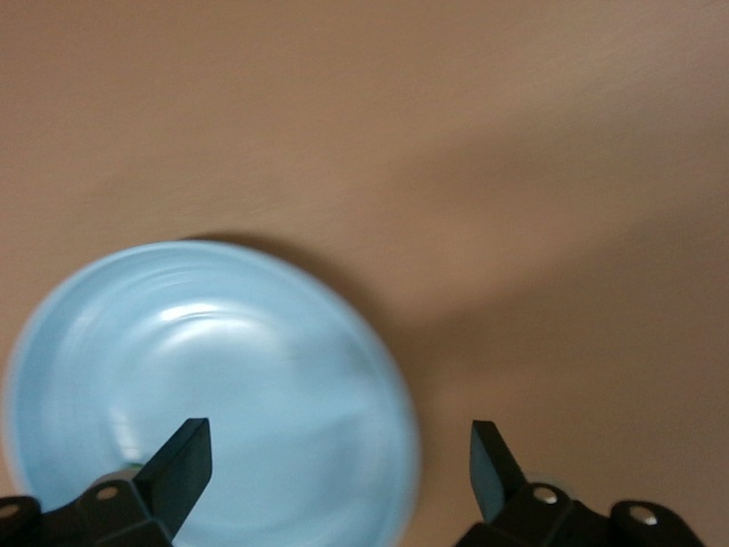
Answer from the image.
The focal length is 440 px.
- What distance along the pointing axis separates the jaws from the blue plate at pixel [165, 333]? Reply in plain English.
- The fingertips would come level with the blue plate at pixel [165, 333] after a forward move of 0.059 metres.
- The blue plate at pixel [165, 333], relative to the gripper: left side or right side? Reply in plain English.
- To center on the blue plate at pixel [165, 333], the arm must translate left.
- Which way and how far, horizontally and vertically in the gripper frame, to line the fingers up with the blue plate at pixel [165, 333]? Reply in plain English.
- To center the blue plate at pixel [165, 333] on the tool axis, the gripper moves 0.091 metres to the left and 0.030 metres up.
